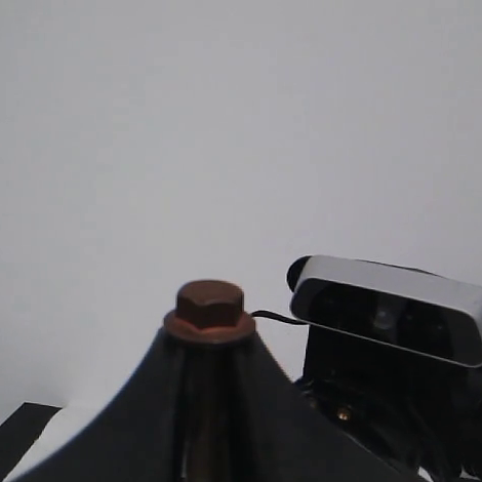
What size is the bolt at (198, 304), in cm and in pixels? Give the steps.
Actual size: about 1.5 cm
Opposite edges: (175, 304), (243, 304)
Size in pixels = 243 - 175 = 68 px
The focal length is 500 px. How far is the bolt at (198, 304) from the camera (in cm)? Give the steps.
Distance = focal length * actual size / size in pixels = 500 * 1.5 / 68 = 11.0 cm
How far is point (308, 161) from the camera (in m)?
0.60
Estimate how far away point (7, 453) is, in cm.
70.3
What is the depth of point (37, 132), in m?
0.67
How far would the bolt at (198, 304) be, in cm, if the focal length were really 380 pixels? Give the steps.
Distance = focal length * actual size / size in pixels = 380 * 1.5 / 68 = 8.4 cm
